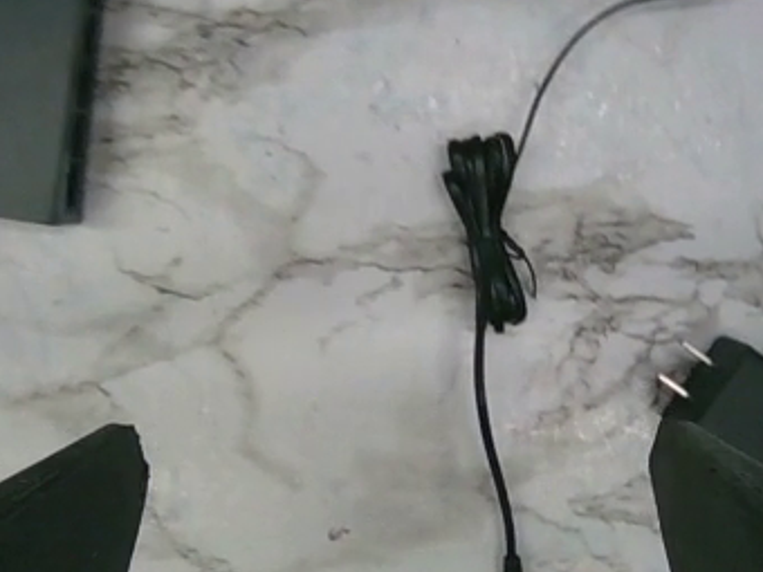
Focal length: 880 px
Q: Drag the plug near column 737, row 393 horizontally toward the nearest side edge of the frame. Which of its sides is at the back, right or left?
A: left
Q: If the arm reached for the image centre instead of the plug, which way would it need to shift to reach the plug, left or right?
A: right
